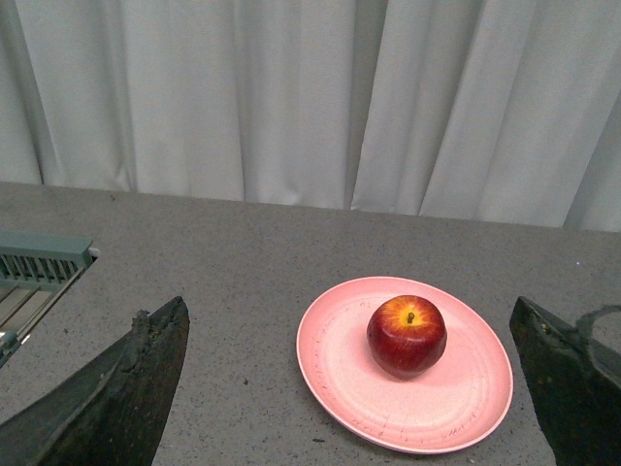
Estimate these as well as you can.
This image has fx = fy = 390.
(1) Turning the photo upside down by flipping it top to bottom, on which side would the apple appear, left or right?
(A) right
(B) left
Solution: A
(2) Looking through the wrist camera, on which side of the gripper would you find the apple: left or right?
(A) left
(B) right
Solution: B
